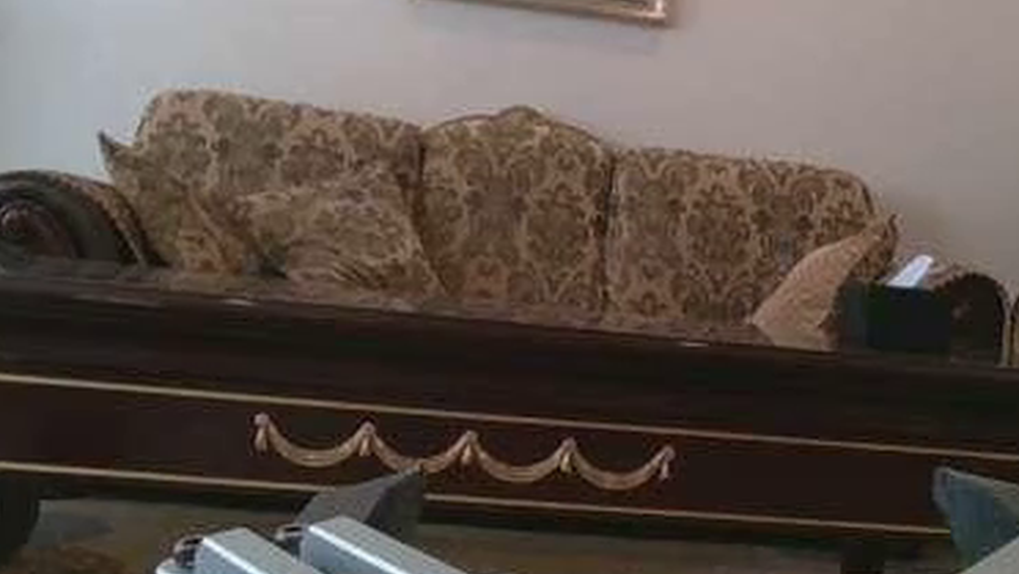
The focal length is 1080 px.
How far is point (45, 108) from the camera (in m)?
3.13
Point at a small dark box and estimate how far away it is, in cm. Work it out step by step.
Pixel: (883, 317)
Edge pixels: (840, 313), (952, 323)
Apparent size = √((952 − 840)² + (323 − 313)²) = 112 px
Actual size ≈ 15.1 cm
Distance = focal length × actual size / apparent size = 1080 × 15.1 / 112 = 145.6 cm
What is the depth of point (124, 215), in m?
2.36
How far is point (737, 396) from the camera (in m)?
1.22
